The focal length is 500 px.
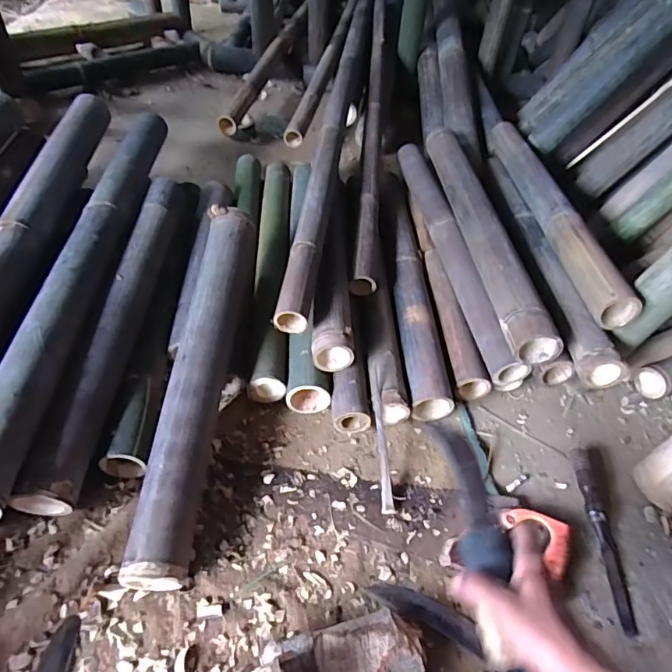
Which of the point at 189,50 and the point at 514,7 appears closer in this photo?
the point at 514,7

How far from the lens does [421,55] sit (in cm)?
146.8

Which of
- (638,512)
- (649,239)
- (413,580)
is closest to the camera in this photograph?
(413,580)

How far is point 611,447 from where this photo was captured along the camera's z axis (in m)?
0.77

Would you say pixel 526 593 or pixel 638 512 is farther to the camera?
pixel 638 512

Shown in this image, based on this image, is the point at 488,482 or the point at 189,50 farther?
the point at 189,50

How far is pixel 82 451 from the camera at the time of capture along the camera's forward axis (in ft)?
2.10

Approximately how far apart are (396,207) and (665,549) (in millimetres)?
750

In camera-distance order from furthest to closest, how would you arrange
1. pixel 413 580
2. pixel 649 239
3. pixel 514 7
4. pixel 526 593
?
pixel 514 7
pixel 649 239
pixel 413 580
pixel 526 593

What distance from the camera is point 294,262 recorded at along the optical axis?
0.79m

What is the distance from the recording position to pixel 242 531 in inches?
26.09

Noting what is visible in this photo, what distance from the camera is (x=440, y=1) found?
157.8cm

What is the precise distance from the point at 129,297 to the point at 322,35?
1.21m

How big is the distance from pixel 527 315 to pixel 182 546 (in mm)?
547

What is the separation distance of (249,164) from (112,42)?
86.9 centimetres

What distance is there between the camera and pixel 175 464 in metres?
0.62

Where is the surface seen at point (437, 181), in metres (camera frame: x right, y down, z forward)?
(0.212, -0.322, 1.042)

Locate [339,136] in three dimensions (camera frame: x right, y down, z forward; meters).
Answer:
(0.007, -0.417, 1.044)

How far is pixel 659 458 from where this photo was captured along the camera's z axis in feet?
2.26

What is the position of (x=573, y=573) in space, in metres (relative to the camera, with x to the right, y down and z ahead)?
(0.310, 0.310, 0.653)

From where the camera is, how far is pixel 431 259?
97.0cm

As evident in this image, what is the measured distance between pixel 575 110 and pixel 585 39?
560 millimetres

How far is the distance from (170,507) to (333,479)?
0.23 meters
